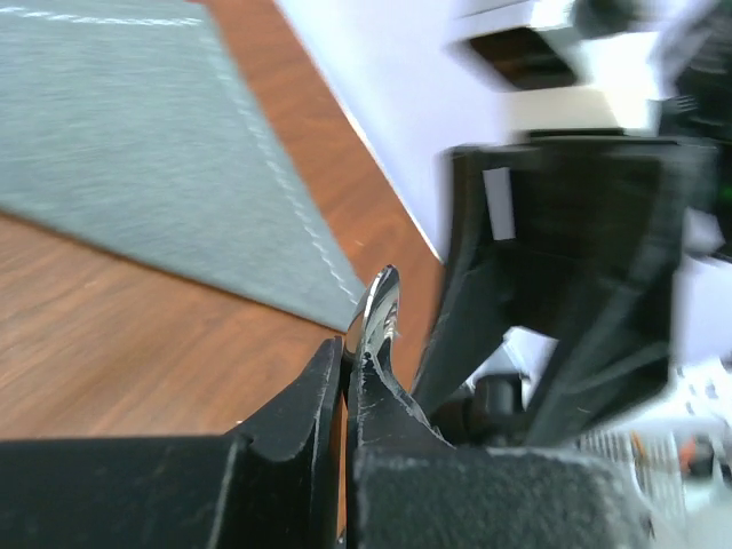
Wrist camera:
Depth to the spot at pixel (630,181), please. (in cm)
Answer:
Around 14.6 cm.
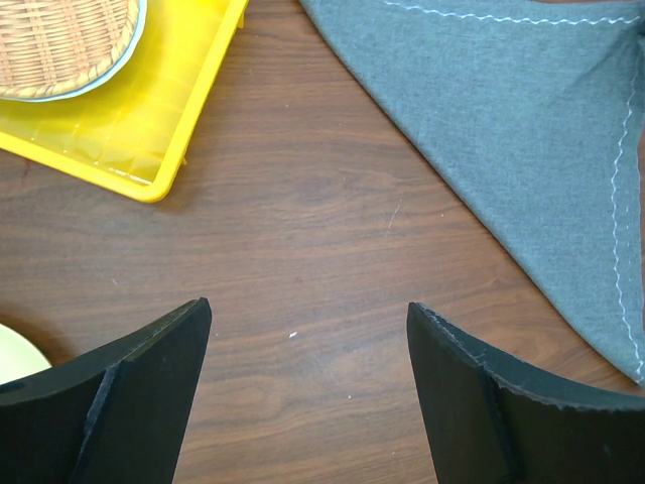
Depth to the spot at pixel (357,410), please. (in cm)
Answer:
Around 40.5 cm.
